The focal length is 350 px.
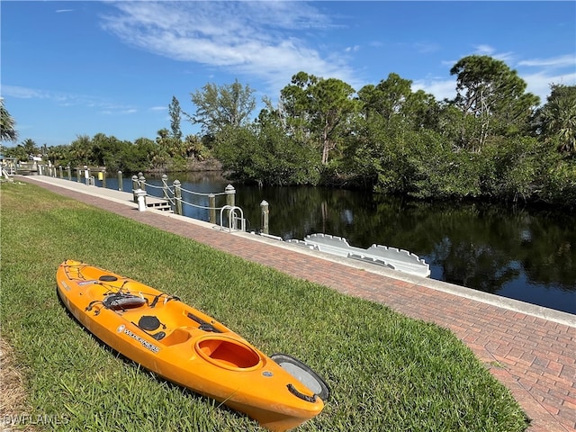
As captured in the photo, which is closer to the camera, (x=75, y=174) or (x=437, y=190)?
(x=437, y=190)

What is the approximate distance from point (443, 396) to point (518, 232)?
14259 millimetres

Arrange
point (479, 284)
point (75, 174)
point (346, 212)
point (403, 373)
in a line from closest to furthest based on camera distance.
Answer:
point (403, 373) < point (479, 284) < point (346, 212) < point (75, 174)

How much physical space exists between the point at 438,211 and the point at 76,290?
1882 centimetres

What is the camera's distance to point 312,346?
3.35m

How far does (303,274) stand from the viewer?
5727mm

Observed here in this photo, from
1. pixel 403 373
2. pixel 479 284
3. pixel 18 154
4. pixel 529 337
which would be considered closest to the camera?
pixel 403 373

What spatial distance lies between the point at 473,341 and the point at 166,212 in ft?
32.7

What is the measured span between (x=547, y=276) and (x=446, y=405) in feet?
29.3

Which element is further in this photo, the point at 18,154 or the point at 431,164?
the point at 18,154

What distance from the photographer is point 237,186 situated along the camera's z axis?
110 feet

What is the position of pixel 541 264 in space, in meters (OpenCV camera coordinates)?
(7.60, 1.44, 10.45)

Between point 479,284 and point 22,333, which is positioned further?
point 479,284

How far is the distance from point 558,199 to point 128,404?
2221cm

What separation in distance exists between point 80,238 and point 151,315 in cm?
475

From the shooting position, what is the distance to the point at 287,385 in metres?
2.34

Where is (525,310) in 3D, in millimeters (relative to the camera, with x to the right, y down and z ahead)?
(2949, 1181, 4336)

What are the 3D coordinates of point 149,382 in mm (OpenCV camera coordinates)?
(-1090, 1311, 2752)

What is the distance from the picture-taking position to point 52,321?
3619mm

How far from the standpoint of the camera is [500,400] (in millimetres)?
2662

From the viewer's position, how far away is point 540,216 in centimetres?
1730

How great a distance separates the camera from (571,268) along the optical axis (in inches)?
394

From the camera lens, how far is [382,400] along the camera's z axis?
263cm
